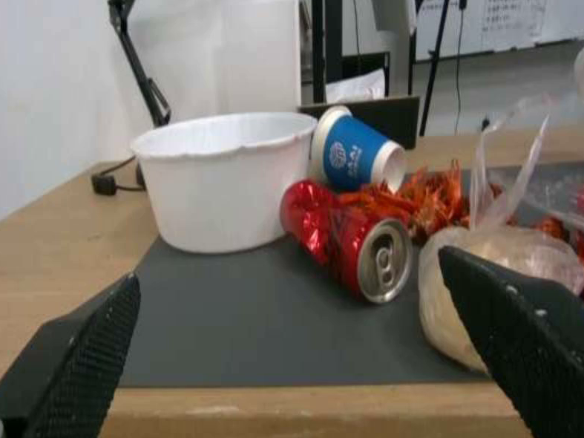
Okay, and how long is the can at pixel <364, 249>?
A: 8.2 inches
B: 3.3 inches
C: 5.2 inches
C
